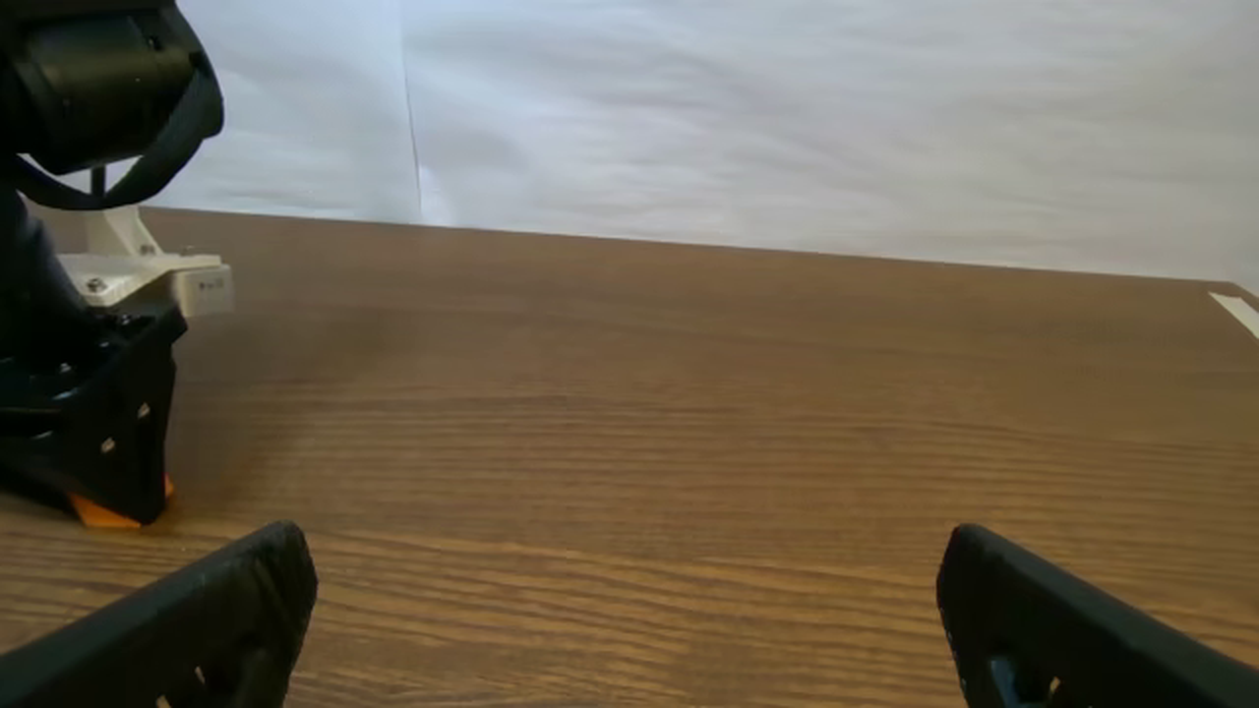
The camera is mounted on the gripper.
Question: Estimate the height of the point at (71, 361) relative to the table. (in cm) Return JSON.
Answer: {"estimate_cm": 10.3}

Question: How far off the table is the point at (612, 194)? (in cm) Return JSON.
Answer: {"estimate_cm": 4.6}

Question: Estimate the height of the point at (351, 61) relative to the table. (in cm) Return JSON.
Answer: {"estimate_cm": 14.9}

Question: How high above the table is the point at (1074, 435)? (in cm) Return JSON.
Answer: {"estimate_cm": 0.0}

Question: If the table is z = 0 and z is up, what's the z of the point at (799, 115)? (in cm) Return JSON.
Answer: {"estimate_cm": 13.1}

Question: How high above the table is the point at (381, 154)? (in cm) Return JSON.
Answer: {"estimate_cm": 6.8}

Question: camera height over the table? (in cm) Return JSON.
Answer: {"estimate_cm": 25.3}

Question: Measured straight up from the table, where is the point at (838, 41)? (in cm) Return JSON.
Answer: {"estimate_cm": 19.2}

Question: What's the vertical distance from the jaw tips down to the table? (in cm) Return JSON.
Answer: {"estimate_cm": 17.3}

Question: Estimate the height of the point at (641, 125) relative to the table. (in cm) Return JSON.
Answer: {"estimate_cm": 11.2}

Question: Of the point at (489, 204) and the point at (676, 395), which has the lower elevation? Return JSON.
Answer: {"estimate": "point at (676, 395)"}

